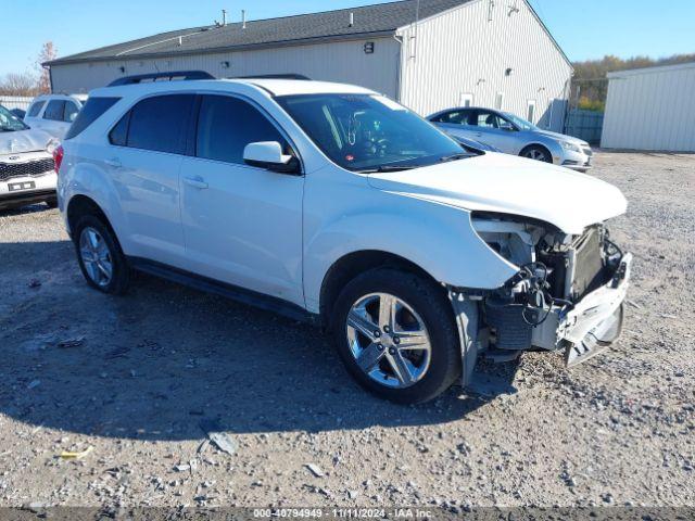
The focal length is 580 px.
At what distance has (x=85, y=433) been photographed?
3316mm

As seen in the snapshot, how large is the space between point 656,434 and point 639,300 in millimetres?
2357

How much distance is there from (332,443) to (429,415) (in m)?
0.63

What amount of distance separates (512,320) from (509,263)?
350mm

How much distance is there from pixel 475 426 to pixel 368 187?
5.00ft

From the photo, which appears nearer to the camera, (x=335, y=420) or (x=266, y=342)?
(x=335, y=420)

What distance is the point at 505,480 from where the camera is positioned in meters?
2.92

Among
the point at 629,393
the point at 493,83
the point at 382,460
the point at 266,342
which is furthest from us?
the point at 493,83

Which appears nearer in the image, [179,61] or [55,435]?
[55,435]

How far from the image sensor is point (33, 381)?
153 inches

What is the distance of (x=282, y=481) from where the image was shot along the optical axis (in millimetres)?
2922

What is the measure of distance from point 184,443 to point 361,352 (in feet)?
3.80

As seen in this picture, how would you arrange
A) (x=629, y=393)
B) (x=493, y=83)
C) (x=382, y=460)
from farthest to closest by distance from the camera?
(x=493, y=83) > (x=629, y=393) > (x=382, y=460)

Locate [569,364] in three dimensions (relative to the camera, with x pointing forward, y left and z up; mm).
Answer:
(3465, -1316, -615)

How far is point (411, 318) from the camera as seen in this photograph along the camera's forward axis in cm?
344

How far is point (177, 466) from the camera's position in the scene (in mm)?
3029

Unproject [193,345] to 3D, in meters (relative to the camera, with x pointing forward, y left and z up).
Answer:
(4.43, 1.16, -0.65)

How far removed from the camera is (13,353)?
14.1 feet

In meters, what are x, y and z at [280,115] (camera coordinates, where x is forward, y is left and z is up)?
(3.92, 0.45, 0.97)

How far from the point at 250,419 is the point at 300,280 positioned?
0.93m

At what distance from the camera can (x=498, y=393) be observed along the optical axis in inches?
138

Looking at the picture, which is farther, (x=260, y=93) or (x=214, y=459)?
(x=260, y=93)

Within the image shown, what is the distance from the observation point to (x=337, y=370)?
159 inches
